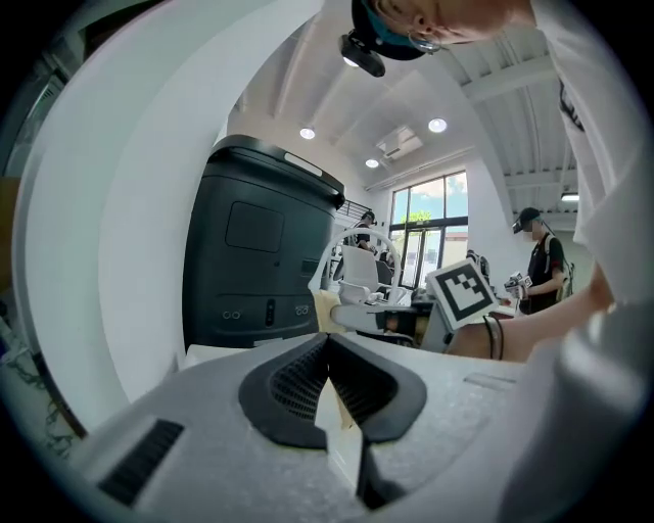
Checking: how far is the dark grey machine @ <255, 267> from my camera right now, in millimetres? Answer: 412 millimetres.
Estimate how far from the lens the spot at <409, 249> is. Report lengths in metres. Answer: 5.363 metres.
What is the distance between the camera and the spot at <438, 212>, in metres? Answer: 4.397 metres.
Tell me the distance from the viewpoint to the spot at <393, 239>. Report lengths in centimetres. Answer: 595.7 centimetres.
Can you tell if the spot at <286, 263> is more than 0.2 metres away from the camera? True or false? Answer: True.
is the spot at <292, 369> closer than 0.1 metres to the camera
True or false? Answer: True.
